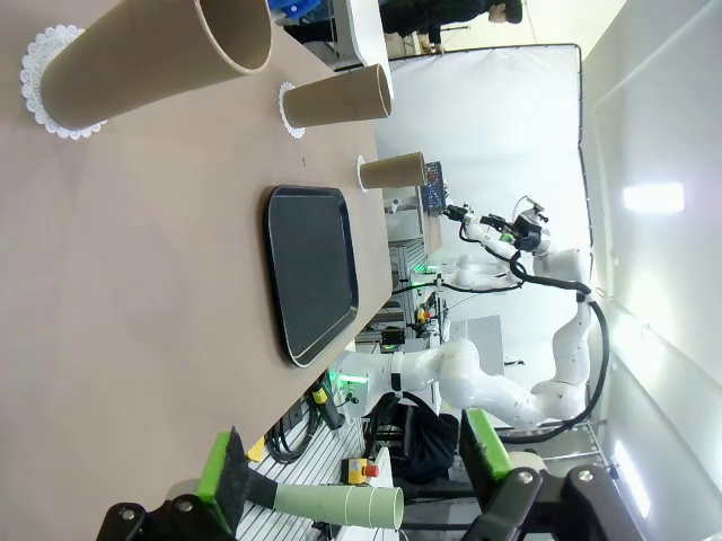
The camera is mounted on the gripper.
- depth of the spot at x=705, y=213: 1.8 metres.
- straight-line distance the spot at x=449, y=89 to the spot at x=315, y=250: 2.7 metres.
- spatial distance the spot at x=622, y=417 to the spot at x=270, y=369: 3.9 metres.
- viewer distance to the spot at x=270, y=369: 0.5 metres.
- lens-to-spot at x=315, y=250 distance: 0.7 metres.
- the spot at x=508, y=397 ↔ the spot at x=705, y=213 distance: 2.0 metres.
